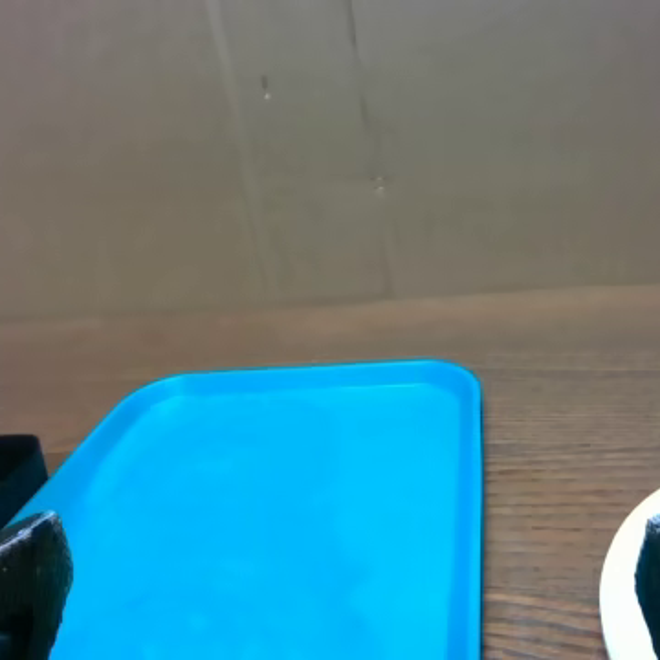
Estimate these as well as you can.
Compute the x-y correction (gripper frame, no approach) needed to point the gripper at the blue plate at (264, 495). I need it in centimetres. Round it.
left 6 cm / down 19 cm

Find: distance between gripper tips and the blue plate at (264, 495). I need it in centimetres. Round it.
30 cm

